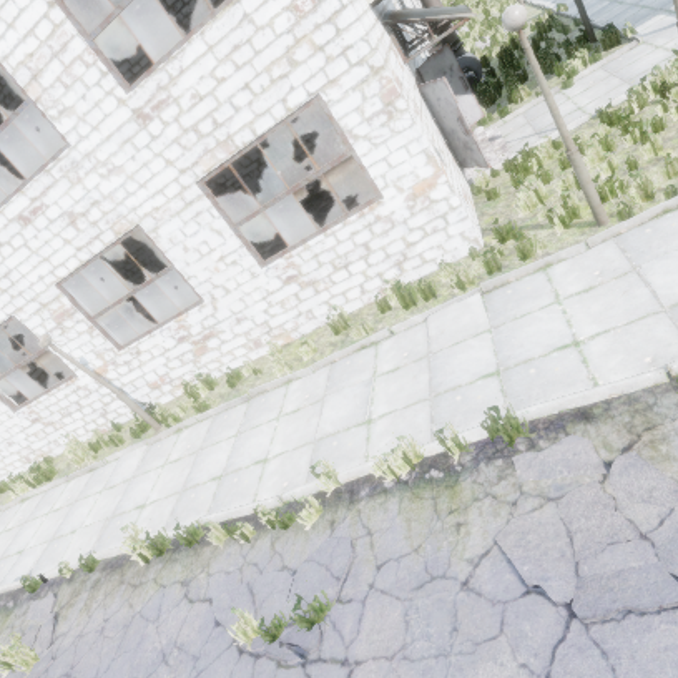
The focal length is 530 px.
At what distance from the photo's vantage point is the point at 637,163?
355 inches

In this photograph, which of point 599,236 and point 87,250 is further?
point 87,250

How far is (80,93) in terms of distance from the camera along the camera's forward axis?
9.19 m

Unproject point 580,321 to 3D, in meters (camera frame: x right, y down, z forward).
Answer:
(3.10, -0.23, 7.09)

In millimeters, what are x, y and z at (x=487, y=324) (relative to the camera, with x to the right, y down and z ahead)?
(2205, -222, 8135)

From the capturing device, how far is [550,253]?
868 centimetres

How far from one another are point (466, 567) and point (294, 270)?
22.6 ft

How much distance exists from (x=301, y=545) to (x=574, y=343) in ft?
14.1

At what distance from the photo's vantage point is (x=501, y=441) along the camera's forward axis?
20.7 ft

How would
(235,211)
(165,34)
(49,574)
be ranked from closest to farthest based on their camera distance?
(49,574), (165,34), (235,211)

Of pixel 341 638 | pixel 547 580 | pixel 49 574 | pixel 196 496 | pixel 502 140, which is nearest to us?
pixel 547 580

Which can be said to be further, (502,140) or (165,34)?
(165,34)

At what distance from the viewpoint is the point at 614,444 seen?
5.48 m

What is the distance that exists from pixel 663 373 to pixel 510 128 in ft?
34.2

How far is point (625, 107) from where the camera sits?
34.4ft

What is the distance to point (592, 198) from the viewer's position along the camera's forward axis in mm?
8193

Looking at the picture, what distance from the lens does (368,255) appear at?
34.2 feet

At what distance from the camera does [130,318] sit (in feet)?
57.8

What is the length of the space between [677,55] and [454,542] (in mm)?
10605

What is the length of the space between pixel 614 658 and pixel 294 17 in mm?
8880

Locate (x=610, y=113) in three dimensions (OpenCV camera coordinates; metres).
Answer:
(5.27, -4.41, 10.68)

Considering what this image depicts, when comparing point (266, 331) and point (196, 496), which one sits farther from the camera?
point (266, 331)

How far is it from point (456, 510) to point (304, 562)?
6.49 ft
